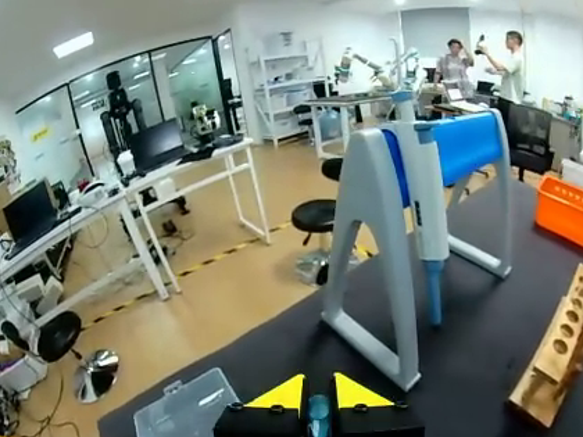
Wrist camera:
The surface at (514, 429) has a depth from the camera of 19 cm.
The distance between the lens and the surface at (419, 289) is 43 cm.
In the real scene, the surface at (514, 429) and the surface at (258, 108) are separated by 487 cm, point to point.
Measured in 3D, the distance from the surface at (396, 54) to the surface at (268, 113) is 218 cm.
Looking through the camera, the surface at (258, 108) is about 455 cm away.
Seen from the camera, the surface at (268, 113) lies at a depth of 436 cm.
